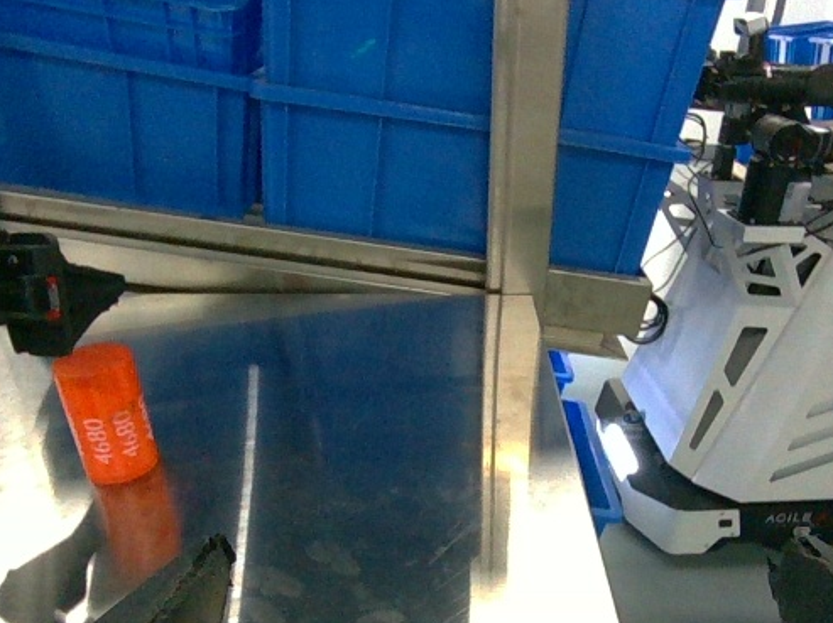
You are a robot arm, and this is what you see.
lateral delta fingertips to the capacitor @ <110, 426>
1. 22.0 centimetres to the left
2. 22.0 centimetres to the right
1.
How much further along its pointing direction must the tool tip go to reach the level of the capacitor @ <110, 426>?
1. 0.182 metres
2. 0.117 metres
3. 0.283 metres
3.
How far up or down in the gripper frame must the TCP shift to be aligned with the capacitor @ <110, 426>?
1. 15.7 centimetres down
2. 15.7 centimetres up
1.
